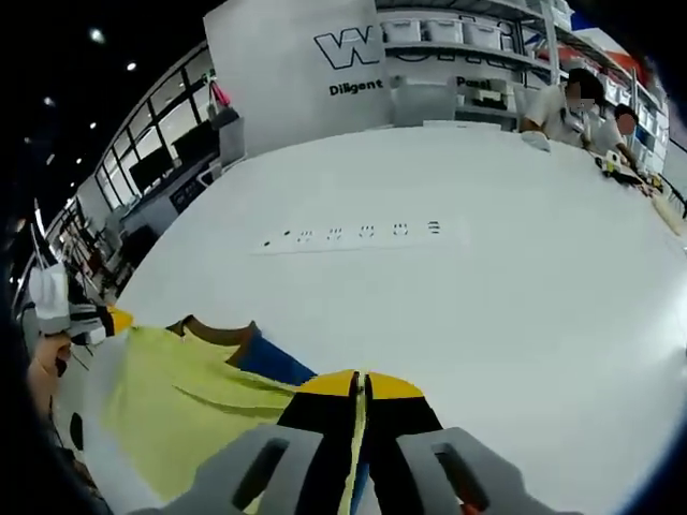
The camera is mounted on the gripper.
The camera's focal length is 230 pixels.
**How far is the point at x=413, y=216 from the collar at x=220, y=336 in m? Just the number.**
0.276

**Depth reading at the collar at x=220, y=336 in m? Just the number.**
0.203

**For this image, determine the depth of the point at x=451, y=93. Give it in m. Just the number.**
1.124

**What's the camera depth reading for the point at x=250, y=333 in m? Just the number.**
0.196

**Does the gap between the lens and the point at x=268, y=179 exceed 0.23 metres?**
Yes

**Report the point-to-point distance between the point at x=519, y=428 and the point at x=381, y=76. Give it in m. Just the number.**
2.498

